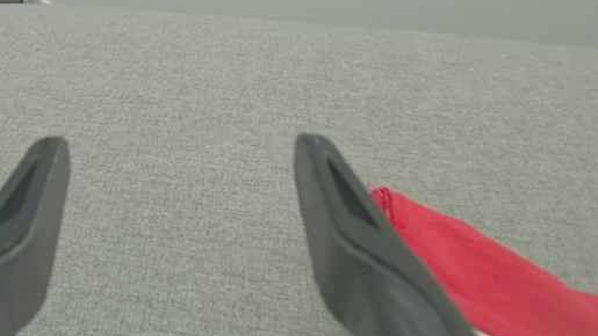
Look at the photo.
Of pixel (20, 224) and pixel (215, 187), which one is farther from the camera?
Pixel (215, 187).
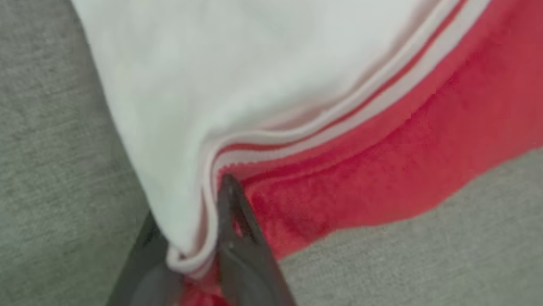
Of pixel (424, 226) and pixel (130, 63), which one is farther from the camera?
Pixel (424, 226).
